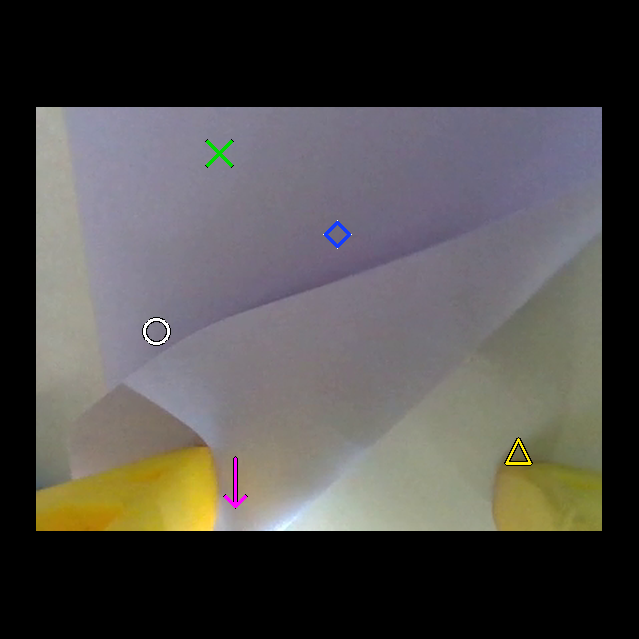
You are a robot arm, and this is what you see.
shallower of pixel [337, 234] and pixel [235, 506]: Pixel [337, 234].
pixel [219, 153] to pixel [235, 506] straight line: 7 cm.
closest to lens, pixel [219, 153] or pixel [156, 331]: Pixel [219, 153].
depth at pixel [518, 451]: 8 cm.
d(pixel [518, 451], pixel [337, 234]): 5 cm.
